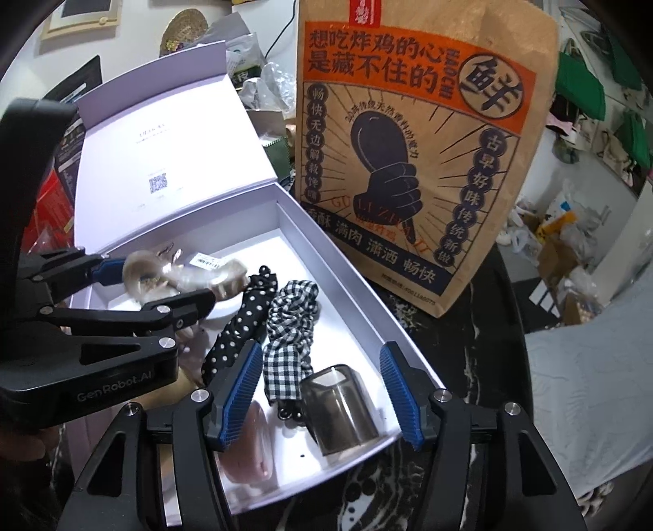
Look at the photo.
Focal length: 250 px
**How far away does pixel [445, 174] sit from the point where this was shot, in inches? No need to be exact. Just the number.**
5

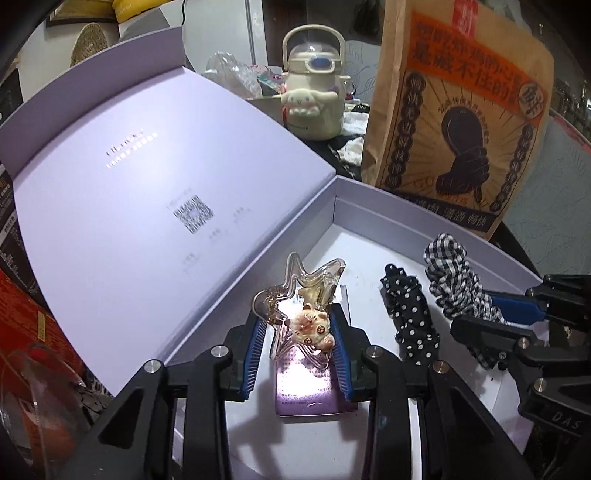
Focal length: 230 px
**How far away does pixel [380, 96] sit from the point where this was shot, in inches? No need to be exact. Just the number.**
6

